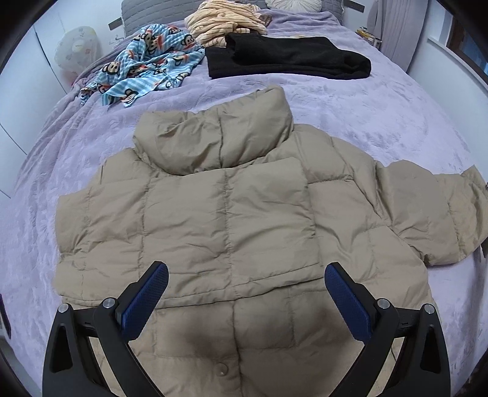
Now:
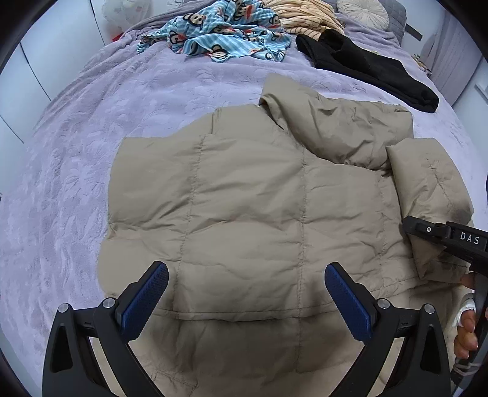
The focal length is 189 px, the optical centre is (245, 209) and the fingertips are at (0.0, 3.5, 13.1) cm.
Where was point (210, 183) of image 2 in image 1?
[93, 219]
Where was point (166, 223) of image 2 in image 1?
[78, 248]
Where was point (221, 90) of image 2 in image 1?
[122, 136]
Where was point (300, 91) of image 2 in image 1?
[153, 123]
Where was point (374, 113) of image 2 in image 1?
[229, 110]
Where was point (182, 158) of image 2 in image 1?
[81, 206]
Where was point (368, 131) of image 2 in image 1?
[217, 132]
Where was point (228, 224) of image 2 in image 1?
[104, 243]
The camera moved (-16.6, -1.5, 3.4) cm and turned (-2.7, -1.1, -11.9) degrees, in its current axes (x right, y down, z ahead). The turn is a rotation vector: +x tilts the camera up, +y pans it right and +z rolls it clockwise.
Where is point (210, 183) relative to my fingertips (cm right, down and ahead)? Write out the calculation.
In image 1: (93, 219)
Lens distortion: too large to triangulate
Depth ≈ 15.9 cm
Right of the camera = (x - centre x) · depth / focal length = (210 - 245) · 15.9 / 189 = -2.9 cm
Down from the camera = (y - centre y) · depth / focal length = (183 - 209) · 15.9 / 189 = -2.2 cm
Offset = (right, down, depth) - fingertips = (-2.9, -2.2, 15.9) - (0.0, 3.5, 13.1) = (-2.9, -5.7, 2.8) cm
Between the fingers? no
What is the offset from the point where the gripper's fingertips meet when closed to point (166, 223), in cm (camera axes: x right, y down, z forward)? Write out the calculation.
In image 1: (78, 248)
Lens distortion: too large to triangulate
Depth ≈ 15.2 cm
Right of the camera ≈ -6.8 cm
Down from the camera ≈ 1.3 cm
Offset = (right, down, depth) - fingertips = (-6.8, 1.3, 15.2) - (0.0, 3.5, 13.1) = (-6.8, -2.2, 2.1) cm
Between the fingers? no
